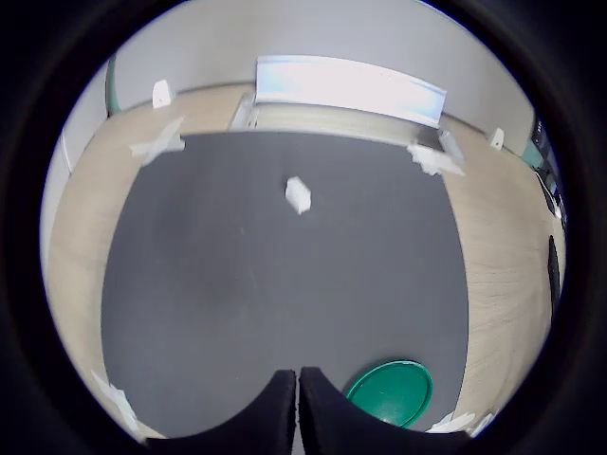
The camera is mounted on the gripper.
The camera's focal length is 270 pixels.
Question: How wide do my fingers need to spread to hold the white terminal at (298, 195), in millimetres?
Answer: About 33 millimetres across.

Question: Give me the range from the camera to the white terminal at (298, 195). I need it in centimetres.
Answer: About 23.8 centimetres from the camera.

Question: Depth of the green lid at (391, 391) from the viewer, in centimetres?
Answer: About 17.5 centimetres.

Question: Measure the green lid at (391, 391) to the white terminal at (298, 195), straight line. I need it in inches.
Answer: About 7.7 inches, straight-line.

